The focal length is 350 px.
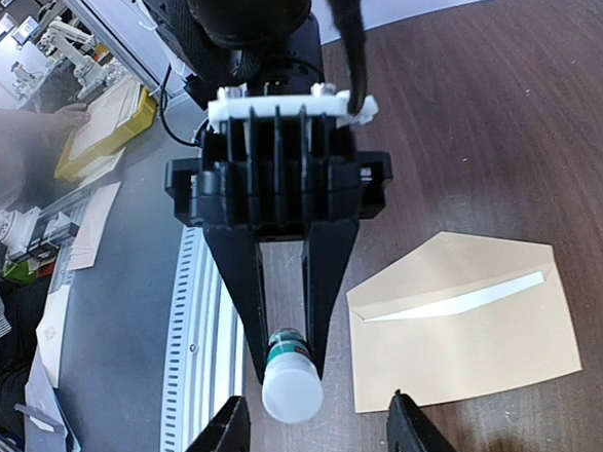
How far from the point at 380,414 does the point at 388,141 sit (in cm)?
32.9

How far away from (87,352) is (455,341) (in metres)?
0.574

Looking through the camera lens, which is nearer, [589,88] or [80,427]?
[589,88]

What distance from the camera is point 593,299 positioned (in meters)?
0.246

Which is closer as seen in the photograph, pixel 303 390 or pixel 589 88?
pixel 303 390

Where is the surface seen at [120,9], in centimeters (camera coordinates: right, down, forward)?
(-39.4, -46.4, 58.3)

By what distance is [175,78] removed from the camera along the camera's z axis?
73.3 centimetres

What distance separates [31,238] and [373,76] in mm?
974

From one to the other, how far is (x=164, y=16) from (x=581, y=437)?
0.468m

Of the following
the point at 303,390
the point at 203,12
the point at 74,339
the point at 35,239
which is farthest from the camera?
the point at 35,239

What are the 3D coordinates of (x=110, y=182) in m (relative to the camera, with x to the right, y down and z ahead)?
(-0.445, -0.101, 0.725)

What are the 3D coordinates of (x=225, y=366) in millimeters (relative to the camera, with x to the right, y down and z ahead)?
(-91, 167, 387)

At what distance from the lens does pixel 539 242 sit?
29.7cm

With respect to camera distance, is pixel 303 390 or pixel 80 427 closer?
pixel 303 390

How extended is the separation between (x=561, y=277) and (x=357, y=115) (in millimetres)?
306

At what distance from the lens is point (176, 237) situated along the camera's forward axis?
529 mm

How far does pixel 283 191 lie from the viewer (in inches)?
2.94

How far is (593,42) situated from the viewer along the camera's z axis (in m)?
0.360

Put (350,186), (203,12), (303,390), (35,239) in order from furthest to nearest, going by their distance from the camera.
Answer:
(35,239), (203,12), (303,390), (350,186)

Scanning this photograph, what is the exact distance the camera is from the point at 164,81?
649mm

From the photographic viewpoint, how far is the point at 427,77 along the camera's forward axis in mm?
466

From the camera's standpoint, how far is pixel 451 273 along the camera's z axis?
0.320 m

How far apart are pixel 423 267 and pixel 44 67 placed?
12.189ft
